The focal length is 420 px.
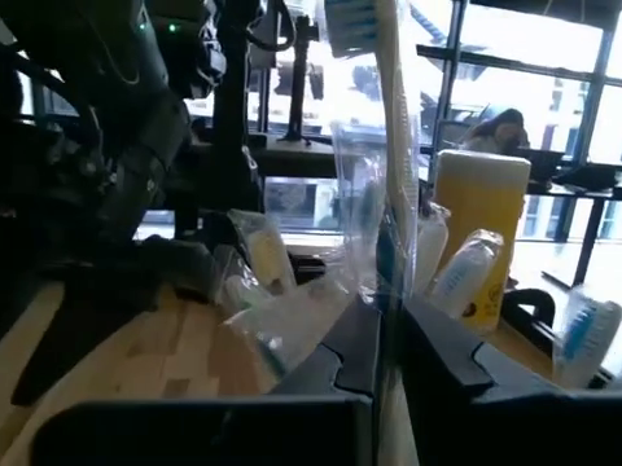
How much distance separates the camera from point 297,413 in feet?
0.114

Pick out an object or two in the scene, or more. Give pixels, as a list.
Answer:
- wrapped toothbrush [386,154]

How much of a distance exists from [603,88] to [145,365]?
4.387 meters

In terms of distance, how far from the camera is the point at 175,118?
297mm

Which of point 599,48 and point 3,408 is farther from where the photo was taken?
point 599,48

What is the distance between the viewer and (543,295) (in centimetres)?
54.4

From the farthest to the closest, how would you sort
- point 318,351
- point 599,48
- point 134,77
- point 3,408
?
point 599,48 > point 3,408 > point 134,77 > point 318,351

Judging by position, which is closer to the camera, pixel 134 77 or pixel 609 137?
pixel 134 77

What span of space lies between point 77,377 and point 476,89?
145.69 inches

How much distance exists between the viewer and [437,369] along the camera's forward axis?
0.067 m

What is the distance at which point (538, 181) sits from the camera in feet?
7.930

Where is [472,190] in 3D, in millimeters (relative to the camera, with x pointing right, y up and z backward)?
(183, 48, -460)

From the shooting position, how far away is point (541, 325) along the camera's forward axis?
49.5cm

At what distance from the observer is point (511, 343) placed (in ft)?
1.583

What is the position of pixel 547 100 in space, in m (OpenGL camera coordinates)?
(2.083, 1.173, -3.497)

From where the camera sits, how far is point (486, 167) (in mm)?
449

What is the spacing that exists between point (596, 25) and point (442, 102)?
1484 mm

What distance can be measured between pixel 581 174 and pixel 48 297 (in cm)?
290.4
